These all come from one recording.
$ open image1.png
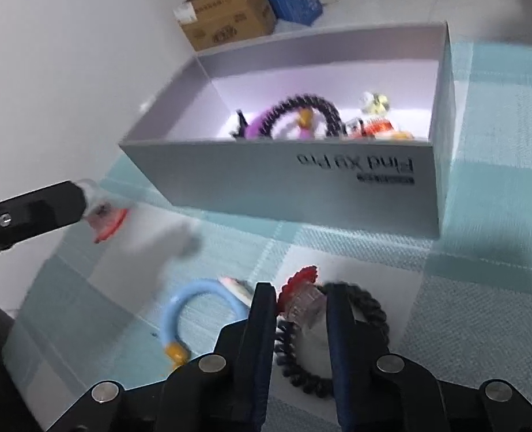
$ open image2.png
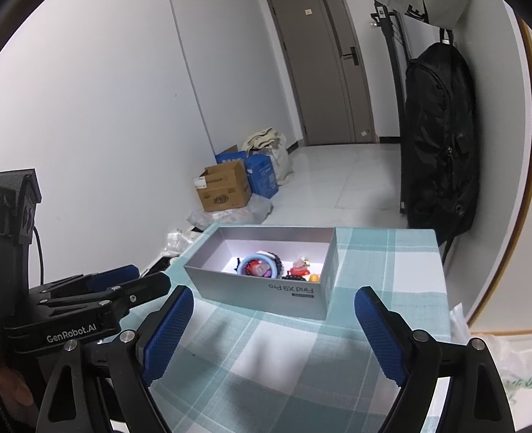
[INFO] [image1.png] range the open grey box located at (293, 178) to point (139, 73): 106.4 cm
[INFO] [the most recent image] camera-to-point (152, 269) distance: 103.5 cm
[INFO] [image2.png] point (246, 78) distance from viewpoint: 166.9 cm
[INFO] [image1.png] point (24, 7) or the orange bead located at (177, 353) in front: The orange bead located at (177, 353)
